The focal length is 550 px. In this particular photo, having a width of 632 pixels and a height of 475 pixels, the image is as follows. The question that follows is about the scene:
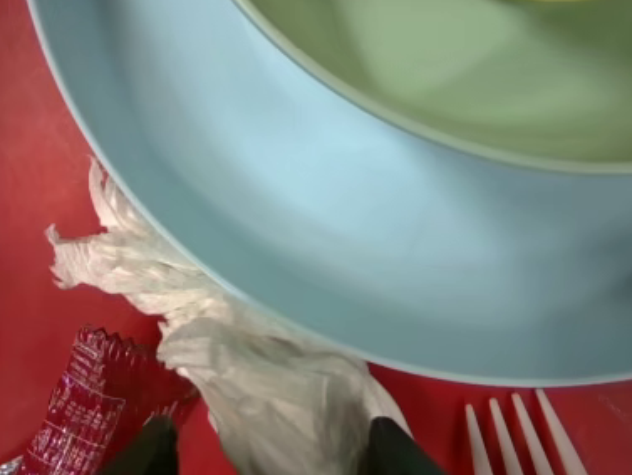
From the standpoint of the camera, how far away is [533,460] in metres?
0.120

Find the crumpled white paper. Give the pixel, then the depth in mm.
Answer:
(260, 403), 101 mm

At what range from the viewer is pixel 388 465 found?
79 millimetres

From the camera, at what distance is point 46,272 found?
0.123m

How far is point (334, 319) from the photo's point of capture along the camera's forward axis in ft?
0.350

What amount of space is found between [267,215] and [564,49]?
0.220 feet

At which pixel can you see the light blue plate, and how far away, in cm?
[411, 260], 11.6 cm

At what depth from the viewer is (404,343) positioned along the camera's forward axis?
0.107m

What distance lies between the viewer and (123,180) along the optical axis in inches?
3.92

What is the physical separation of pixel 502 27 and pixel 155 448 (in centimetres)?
10.2

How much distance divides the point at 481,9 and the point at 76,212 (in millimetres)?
99

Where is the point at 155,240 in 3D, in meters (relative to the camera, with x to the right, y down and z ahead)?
(-0.034, 0.001, 0.111)

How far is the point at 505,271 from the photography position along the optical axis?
0.378 feet

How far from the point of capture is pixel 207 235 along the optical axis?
10.6 centimetres

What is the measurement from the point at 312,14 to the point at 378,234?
46 mm

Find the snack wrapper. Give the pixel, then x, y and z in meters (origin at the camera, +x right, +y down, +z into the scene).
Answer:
(69,435), at (-0.050, 0.040, 0.106)

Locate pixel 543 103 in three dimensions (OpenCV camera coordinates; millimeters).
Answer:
(44, -26, 110)
